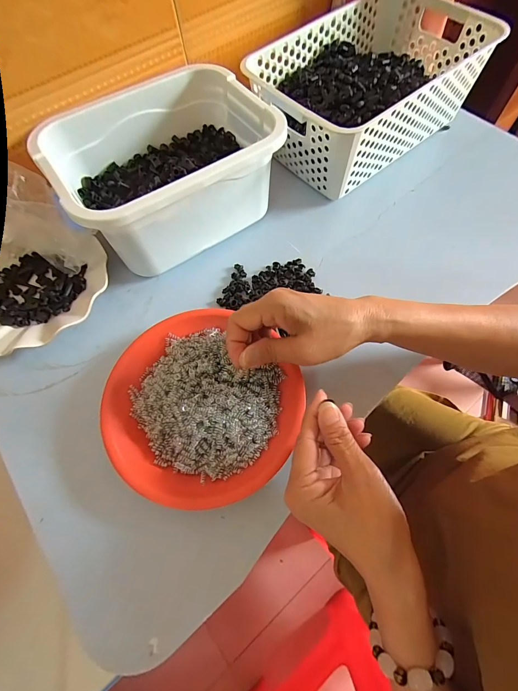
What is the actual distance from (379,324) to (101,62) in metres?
0.421

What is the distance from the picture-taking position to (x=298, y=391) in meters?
0.314

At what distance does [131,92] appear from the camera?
37.6cm

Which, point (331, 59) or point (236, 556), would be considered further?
point (331, 59)

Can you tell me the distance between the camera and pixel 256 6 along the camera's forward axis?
412 millimetres

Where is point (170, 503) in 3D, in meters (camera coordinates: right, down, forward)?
(-0.076, 0.136, 0.277)

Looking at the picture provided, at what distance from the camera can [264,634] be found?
0.798 meters

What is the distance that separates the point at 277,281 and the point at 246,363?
161 mm

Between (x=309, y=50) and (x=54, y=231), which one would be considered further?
(x=309, y=50)

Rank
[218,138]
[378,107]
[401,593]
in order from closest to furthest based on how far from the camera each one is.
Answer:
[401,593]
[378,107]
[218,138]

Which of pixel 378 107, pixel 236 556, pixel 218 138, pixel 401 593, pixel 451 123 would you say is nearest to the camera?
pixel 401 593

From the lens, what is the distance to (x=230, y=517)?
0.962 ft

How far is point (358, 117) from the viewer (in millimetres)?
384

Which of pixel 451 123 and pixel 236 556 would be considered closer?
pixel 236 556

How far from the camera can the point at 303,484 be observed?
0.742 ft

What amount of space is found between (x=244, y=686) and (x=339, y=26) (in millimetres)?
1279

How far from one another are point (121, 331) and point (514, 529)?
399mm

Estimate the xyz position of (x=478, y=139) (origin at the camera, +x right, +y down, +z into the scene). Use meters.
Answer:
(0.344, -0.323, 0.482)

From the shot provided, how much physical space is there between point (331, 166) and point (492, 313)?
256mm

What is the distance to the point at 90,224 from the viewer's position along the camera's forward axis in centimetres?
29.7

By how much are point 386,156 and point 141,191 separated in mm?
337

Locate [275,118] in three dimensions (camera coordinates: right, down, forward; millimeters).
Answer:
(19, -252, 346)

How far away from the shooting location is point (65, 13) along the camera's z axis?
0.309 m
